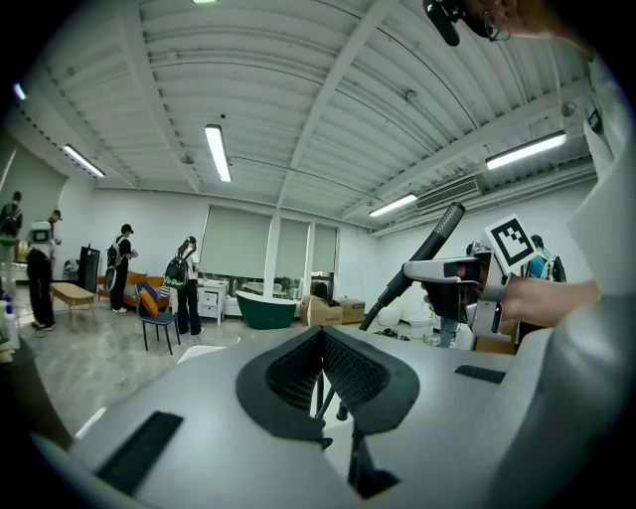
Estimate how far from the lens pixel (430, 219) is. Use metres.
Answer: Close to 2.66 m.
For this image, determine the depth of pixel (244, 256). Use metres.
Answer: Pixel (244, 256) sits about 3.21 m away.
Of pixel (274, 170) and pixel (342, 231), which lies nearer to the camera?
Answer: Pixel (274, 170).
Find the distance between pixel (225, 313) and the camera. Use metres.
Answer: About 2.76 m.
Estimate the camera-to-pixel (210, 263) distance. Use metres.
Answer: I'd estimate 2.87 m.
